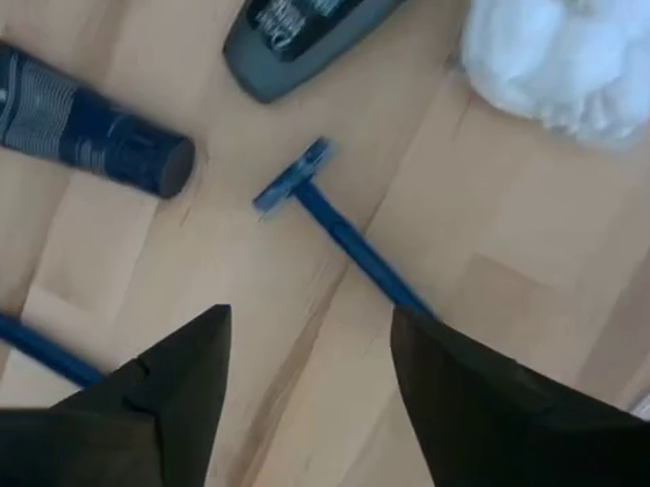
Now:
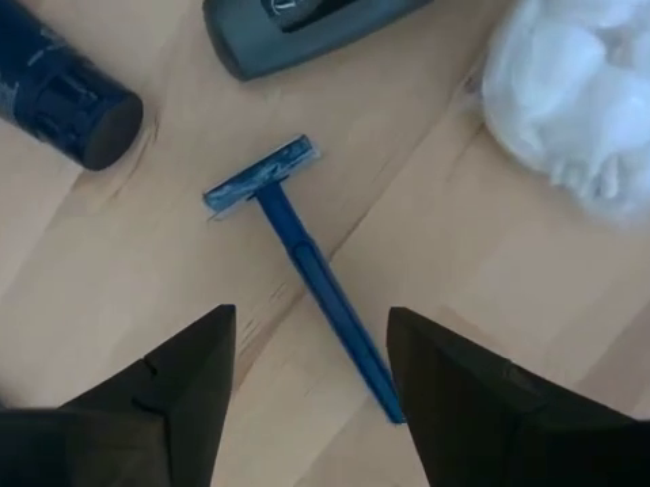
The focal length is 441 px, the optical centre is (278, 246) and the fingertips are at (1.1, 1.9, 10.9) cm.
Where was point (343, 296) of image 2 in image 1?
[383, 260]
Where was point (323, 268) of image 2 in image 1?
[360, 240]
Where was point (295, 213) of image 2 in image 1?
[327, 200]
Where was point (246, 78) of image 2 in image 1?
[267, 102]
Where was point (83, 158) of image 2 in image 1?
[159, 191]
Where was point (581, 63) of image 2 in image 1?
[542, 22]
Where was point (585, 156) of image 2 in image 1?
[568, 98]
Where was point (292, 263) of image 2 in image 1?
[333, 241]
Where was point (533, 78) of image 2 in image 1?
[502, 45]
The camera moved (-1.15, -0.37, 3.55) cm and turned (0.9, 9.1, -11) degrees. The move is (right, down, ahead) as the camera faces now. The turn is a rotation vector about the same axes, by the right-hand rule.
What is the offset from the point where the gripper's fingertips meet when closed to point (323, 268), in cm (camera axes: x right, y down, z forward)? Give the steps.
Same point in image 1: (360, 240)
Lens distortion: small
Without the rotation = (360, 240) rotated by (-0.9, -9.1, 11) degrees = (288, 256)
Disparity in x = 288 − 323 = -35 px
Pixels from centre = 288 − 278 = 10 px
Depth = (focal length × move right − pixels from centre × move ahead) / disparity = (441 × (-1.15) − 10 × 3.55) / (-35) = (-507.15 − 35.5) / (-35) = -542.65 / (-35) = 15.5 cm
Right of the camera = (x − centre x) × depth / focal length = (323 − 278) × 15.5 / 441 = 1.6 cm
Down from the camera = (y − centre y) × depth / focal length = (268 − 246) × 15.5 / 441 = 0.8 cm
From the fingertips = (right, down, depth) − fingertips = (1.6, 0.8, 15.5) − (1.1, 1.9, 10.9) = (0.5, -1.1, 4.6) cm
Would the fingertips close on that exact spot? no
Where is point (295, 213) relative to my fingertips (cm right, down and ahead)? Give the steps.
Same point in image 1: (327, 200)
Lens distortion: small
Without the rotation = (327, 200) rotated by (-0.9, -9.1, 11) degrees = (264, 211)
Disparity in x = 264 − 295 = -31 px
Pixels from centre = 264 − 278 = -14 px
Depth = (focal length × move right − pixels from centre × move ahead) / disparity = (441 × (-1.15) − (-14) × 3.55) / (-31) = (-507.15 − (-49.7)) / (-31) = -457.45 / (-31) = 14.8 cm
Right of the camera = (x − centre x) × depth / focal length = (295 − 278) × 14.8 / 441 = 0.6 cm
Down from the camera = (y − centre y) × depth / focal length = (213 − 246) × 14.8 / 441 = -1.1 cm
From the fingertips = (right, down, depth) − fingertips = (0.6, -1.1, 14.8) − (1.1, 1.9, 10.9) = (-0.5, -3.0, 3.9) cm
Would the fingertips close on that exact spot? no
